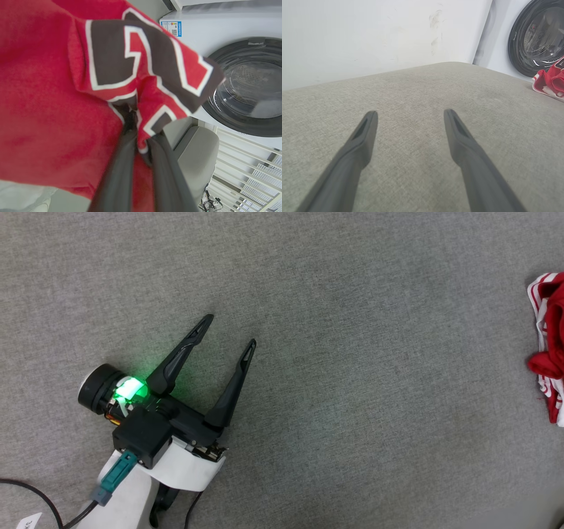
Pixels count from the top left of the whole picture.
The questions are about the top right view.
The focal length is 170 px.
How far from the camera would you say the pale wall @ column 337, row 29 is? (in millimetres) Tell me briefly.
The pale wall @ column 337, row 29 lies at roughly 391 millimetres from the camera.
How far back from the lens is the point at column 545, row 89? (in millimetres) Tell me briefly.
The camera sees the point at column 545, row 89 at a depth of 355 millimetres.
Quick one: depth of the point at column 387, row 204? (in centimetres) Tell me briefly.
The point at column 387, row 204 sits 10.3 centimetres from the camera.
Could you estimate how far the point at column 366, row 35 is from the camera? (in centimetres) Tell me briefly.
The point at column 366, row 35 lies at roughly 45.5 centimetres from the camera.
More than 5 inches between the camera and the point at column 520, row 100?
Yes
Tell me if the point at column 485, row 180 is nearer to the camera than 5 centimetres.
No
